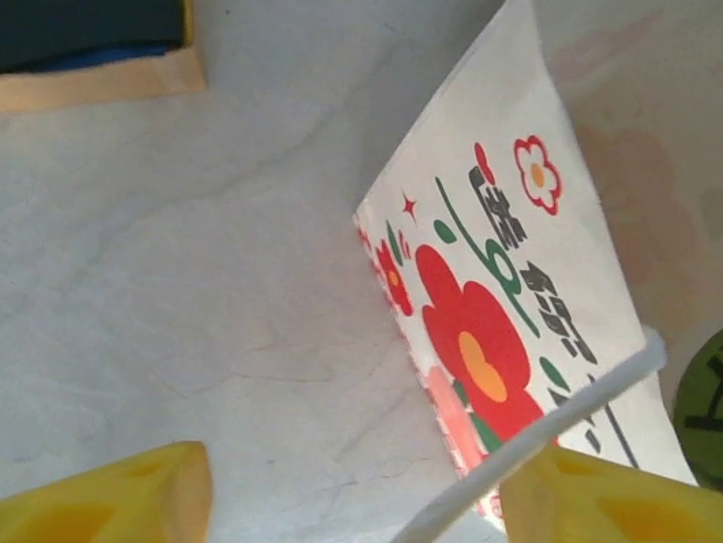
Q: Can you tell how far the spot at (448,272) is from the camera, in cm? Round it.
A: 21
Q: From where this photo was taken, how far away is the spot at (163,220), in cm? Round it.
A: 34
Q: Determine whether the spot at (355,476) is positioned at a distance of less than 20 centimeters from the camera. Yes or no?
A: no
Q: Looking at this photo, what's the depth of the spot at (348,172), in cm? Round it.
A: 36
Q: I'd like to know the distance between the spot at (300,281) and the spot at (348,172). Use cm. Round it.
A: 8
